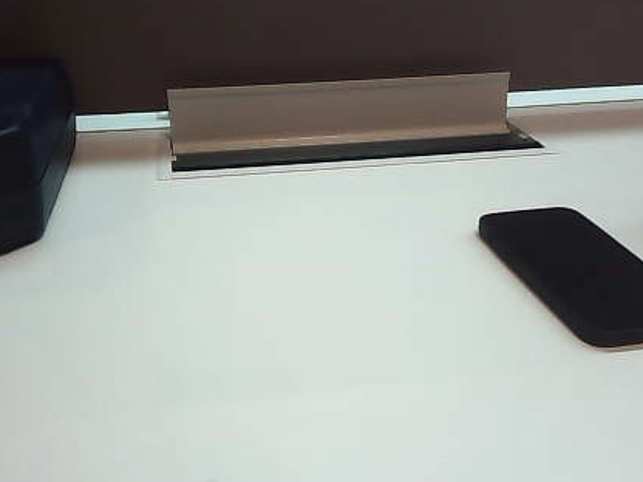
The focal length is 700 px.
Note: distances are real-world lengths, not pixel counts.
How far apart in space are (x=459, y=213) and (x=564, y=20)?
0.35m

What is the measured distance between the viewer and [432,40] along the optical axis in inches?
30.85

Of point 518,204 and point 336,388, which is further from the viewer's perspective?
point 518,204

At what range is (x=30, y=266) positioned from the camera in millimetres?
492

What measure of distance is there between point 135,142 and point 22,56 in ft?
0.45

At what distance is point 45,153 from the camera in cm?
55.2

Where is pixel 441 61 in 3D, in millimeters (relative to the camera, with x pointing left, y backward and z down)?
(-134, -798, -202)

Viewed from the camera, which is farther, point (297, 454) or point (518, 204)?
point (518, 204)

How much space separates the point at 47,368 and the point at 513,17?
2.057 feet

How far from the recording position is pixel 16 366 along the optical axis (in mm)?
388

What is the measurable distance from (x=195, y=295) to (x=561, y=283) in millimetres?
235

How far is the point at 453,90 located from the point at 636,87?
0.25 m

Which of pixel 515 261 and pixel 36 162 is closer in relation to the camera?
pixel 515 261

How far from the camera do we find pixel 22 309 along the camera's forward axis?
17.35 inches

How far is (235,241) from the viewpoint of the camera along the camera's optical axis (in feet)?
1.73

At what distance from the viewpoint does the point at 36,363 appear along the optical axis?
1.285ft

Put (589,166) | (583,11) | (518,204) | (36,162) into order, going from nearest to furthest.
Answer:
(36,162) → (518,204) → (589,166) → (583,11)

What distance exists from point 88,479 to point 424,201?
368mm

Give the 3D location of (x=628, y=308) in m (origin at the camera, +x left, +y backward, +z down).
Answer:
(-0.182, -0.427, 0.040)

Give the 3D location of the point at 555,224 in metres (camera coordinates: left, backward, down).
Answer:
(-0.172, -0.527, -0.012)

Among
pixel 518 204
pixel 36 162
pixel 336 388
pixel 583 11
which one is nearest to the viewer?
pixel 336 388

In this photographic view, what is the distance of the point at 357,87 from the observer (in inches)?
29.69

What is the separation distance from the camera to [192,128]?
735mm
